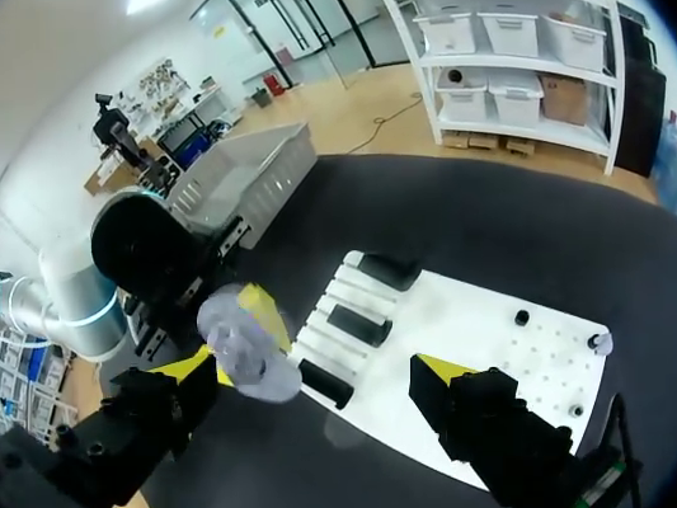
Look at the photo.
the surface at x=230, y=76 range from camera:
349.0 cm.
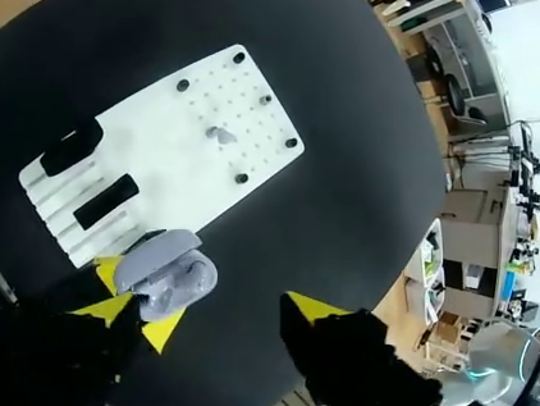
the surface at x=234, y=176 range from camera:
29.4 cm.
